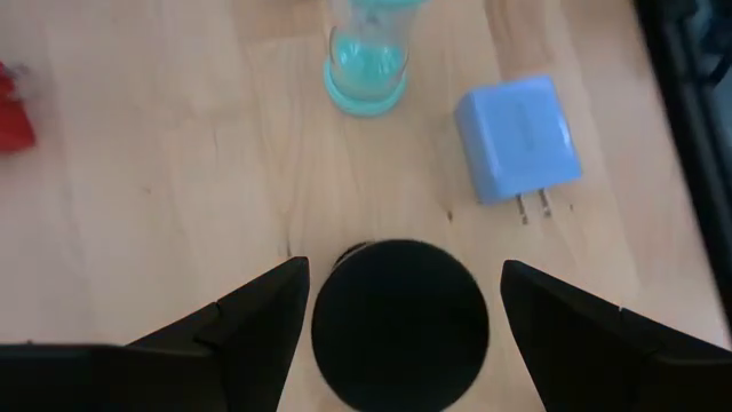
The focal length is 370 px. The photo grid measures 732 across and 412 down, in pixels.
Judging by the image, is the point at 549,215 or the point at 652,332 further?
the point at 549,215

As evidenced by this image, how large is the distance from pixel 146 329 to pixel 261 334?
14.2cm

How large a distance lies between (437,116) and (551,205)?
8.0cm

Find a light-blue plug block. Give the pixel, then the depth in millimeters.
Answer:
(518, 136), 173 millimeters

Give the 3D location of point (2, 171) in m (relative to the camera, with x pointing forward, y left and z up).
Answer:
(0.181, 0.180, 0.019)

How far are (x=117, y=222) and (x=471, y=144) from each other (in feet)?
0.597

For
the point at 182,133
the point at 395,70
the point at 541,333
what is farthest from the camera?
the point at 182,133

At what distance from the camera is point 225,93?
0.193m

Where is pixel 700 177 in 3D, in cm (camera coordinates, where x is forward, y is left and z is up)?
(21.2, -19.2, 1.8)

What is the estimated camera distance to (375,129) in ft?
0.650

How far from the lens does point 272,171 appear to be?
19.2 centimetres

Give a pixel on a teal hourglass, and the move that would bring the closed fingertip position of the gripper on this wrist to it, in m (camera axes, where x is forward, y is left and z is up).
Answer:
(368, 69), offset (0.053, 0.010, 0.081)

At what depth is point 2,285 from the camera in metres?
0.176

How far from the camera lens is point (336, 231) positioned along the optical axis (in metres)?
0.192

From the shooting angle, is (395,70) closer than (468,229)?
Yes

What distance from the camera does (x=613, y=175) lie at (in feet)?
0.684

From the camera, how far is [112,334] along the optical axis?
178 millimetres

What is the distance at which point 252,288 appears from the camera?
0.269 ft

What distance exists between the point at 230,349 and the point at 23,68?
0.716 feet
